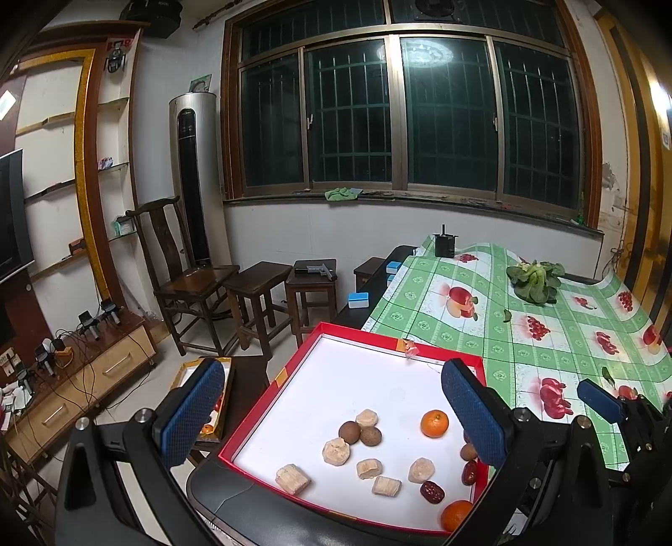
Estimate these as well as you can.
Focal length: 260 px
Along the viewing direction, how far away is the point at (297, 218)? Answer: 66.9 in
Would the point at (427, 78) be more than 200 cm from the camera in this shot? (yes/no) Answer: No
